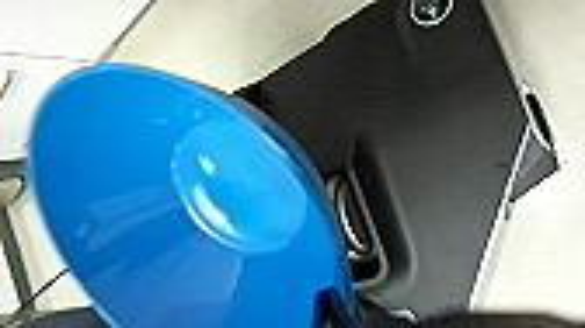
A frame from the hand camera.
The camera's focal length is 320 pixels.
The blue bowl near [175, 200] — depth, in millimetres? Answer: Roughly 200mm.
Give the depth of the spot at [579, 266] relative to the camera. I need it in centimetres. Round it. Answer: Close to 59cm.
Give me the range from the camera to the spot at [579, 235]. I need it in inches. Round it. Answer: Approximately 23in.
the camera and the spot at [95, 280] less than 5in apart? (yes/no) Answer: No
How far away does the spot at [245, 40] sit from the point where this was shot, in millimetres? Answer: Its depth is about 944mm.
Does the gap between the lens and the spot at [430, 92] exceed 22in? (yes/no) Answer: No
